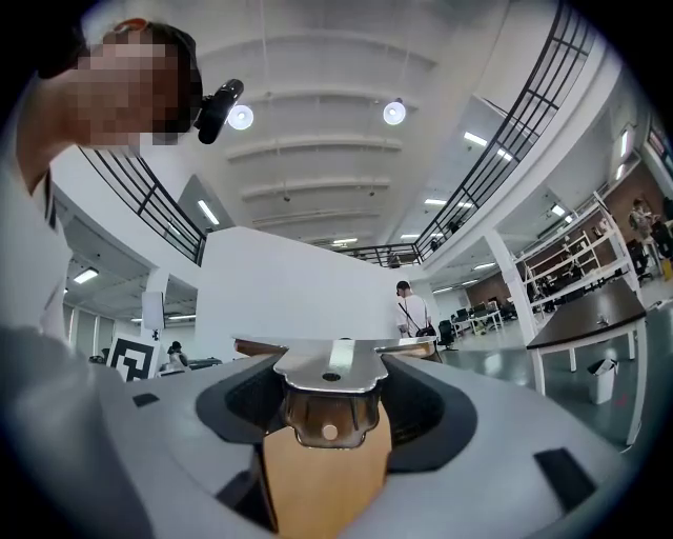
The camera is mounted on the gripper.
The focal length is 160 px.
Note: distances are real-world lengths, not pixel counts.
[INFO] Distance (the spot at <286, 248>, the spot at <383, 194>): 507 centimeters.
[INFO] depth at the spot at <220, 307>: 234 centimeters.
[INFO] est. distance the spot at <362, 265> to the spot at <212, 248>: 302 centimeters.
